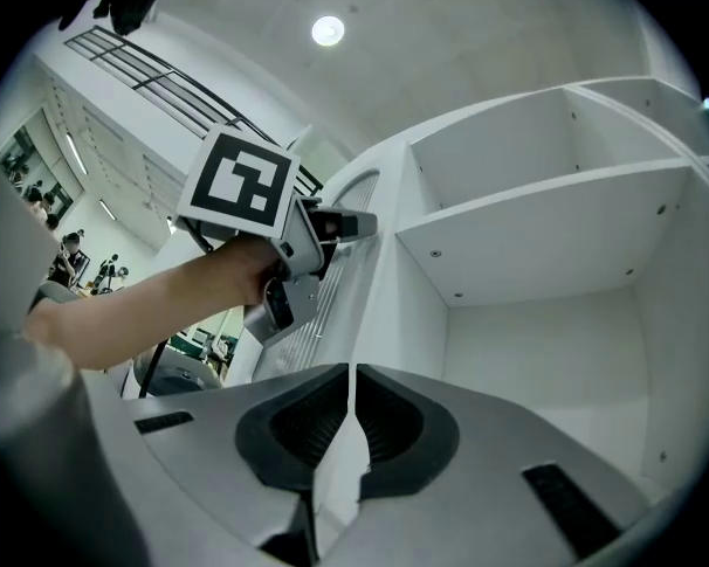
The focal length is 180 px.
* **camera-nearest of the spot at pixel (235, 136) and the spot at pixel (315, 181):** the spot at pixel (235, 136)
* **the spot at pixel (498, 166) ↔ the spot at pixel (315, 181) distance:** 257.5 centimeters
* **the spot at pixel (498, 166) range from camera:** 31.1 centimeters
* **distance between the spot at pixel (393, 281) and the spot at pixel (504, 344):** 24.4 centimeters
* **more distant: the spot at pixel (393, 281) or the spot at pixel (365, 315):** the spot at pixel (393, 281)
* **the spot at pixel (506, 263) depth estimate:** 19.6 centimeters
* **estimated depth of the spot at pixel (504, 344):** 24.4 centimeters
